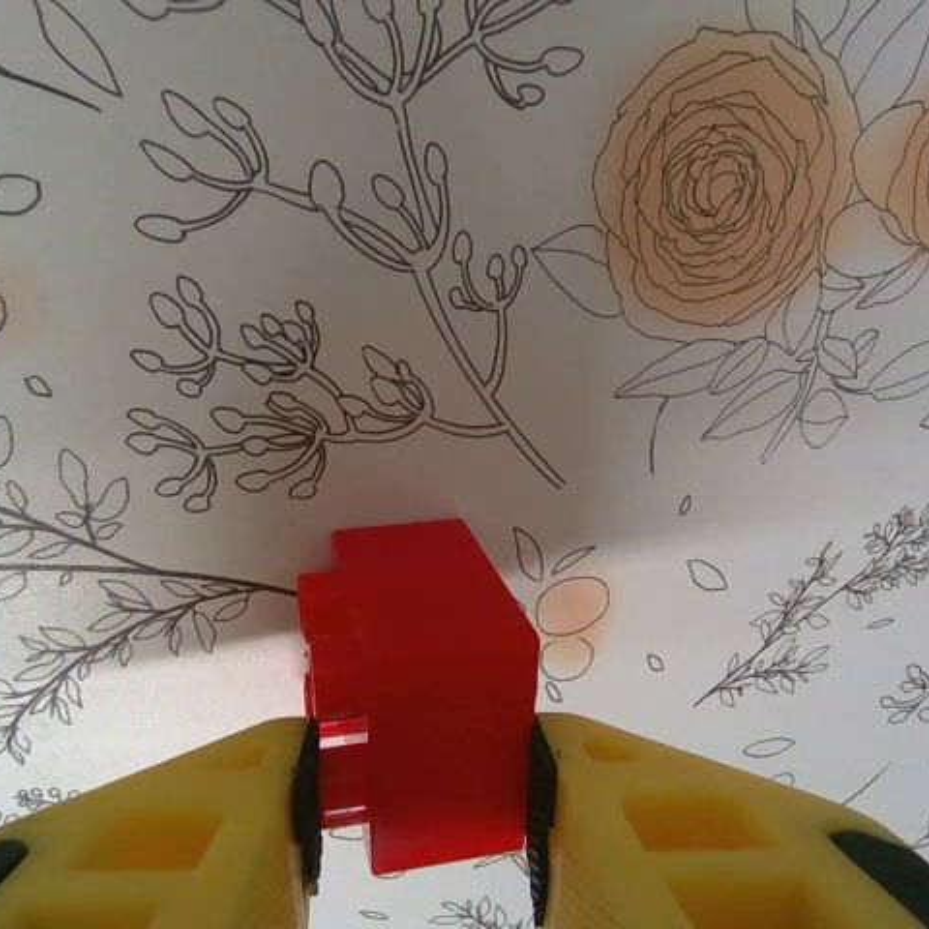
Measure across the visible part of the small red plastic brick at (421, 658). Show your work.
Actual span ≈ 4.2 cm
Edge pixels: (409, 525), (440, 864)
Span in the image = √((440 - 409)² + (864 - 525)²) = 340 px
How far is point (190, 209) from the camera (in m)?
0.088
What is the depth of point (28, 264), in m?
0.085
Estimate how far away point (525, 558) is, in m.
0.116
